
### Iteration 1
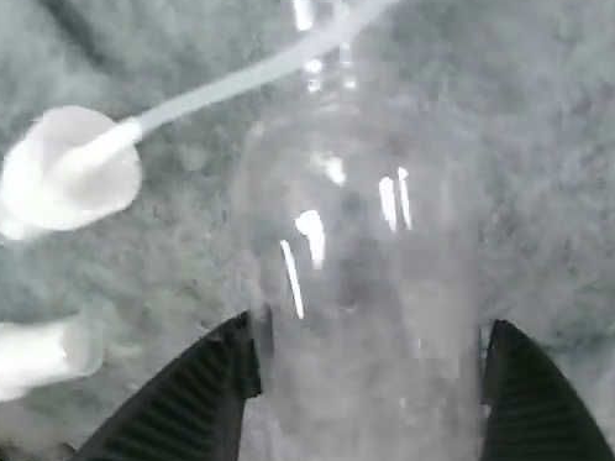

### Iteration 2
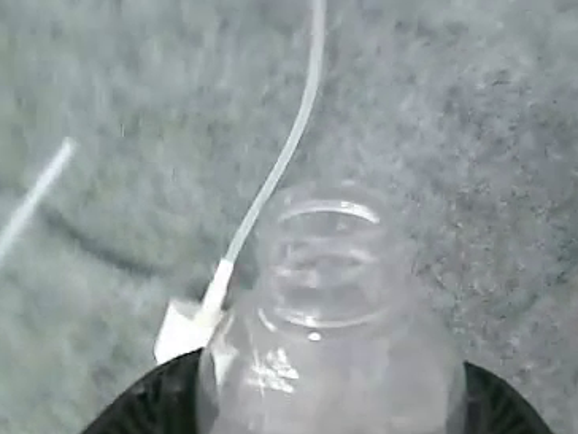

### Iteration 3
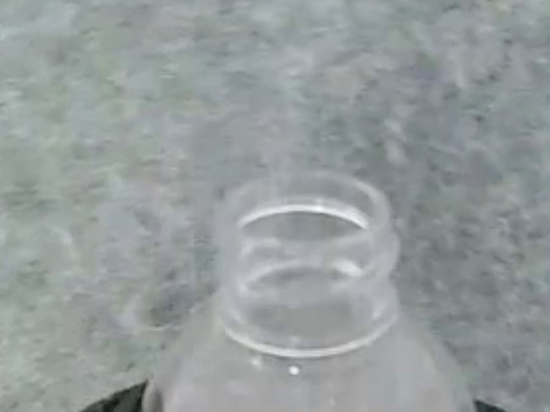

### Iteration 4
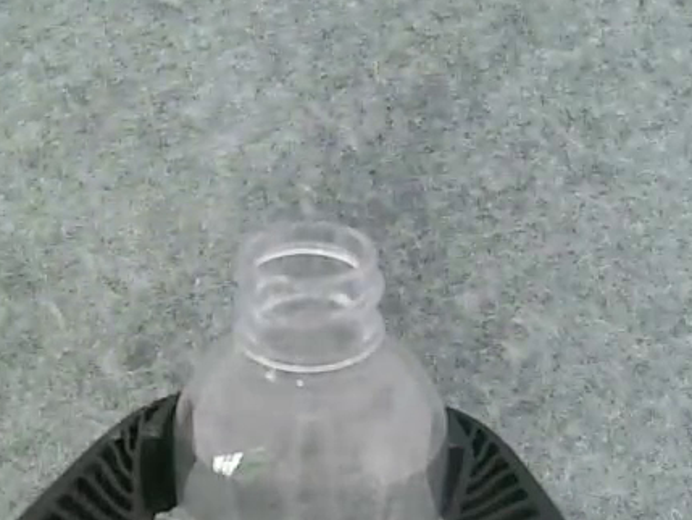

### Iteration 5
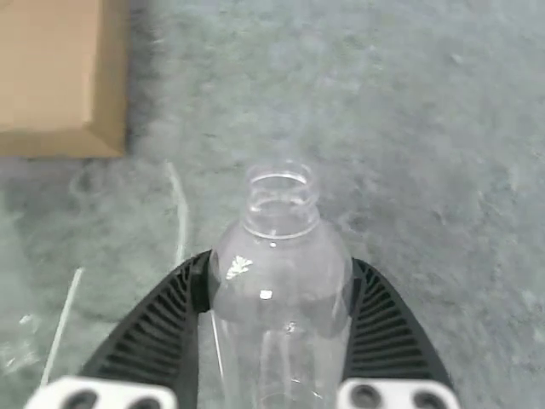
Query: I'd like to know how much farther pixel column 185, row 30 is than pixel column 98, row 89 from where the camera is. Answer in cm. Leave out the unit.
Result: 7.6
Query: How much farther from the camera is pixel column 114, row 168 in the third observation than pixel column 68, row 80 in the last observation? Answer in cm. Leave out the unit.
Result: 6.8
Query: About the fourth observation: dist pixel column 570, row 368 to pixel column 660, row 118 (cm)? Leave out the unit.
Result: 11.3
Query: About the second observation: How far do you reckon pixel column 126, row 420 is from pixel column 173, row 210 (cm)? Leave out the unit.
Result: 12.3
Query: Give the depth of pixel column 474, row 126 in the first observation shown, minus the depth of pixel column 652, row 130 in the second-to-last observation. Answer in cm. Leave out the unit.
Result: -17.5
